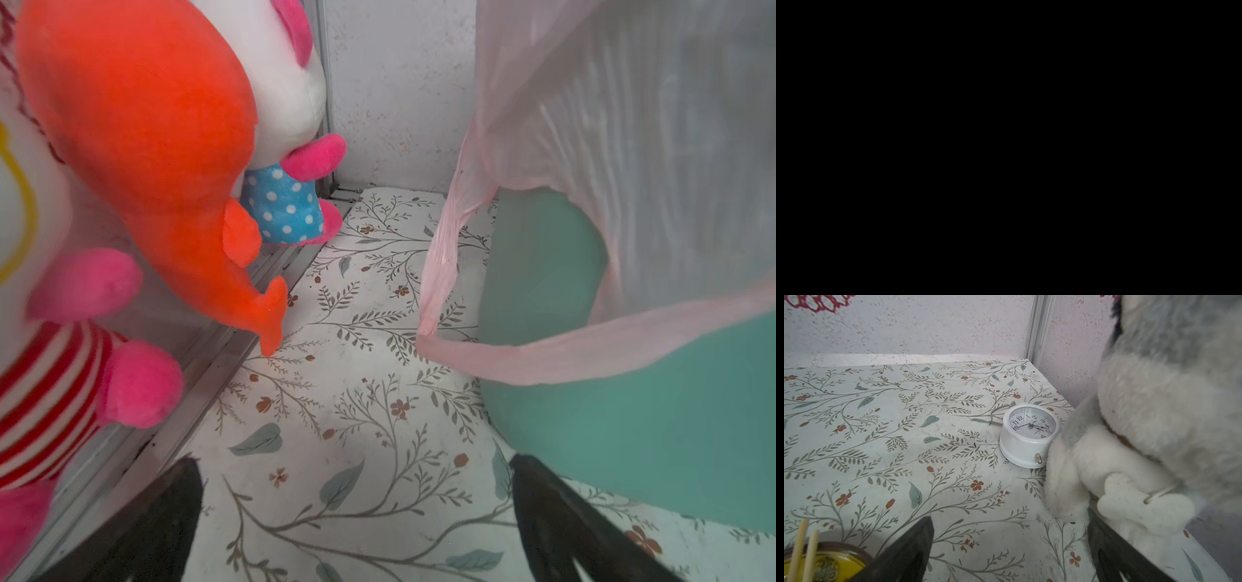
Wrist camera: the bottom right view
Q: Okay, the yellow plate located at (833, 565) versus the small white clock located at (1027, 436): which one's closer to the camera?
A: The yellow plate.
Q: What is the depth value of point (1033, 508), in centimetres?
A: 19.1cm.
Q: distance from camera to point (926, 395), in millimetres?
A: 310mm.
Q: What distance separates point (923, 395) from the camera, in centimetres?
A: 30.7cm.
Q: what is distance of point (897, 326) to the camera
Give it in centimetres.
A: 37.2cm.
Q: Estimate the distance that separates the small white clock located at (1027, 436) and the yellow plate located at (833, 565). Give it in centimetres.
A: 20.7cm.
